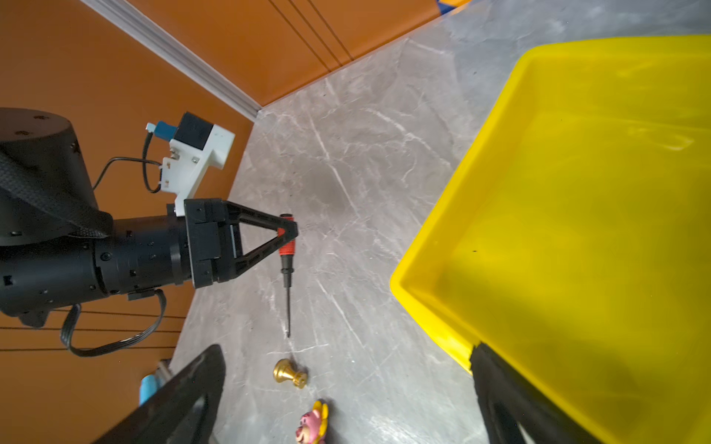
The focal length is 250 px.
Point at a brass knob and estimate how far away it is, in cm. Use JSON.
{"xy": [289, 372], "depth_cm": 34.7}
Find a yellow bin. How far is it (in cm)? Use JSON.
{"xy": [576, 193], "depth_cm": 22.3}
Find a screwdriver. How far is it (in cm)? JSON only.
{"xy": [287, 269], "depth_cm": 27.1}
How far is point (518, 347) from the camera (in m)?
0.21
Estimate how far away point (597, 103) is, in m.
0.22
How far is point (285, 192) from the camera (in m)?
0.53
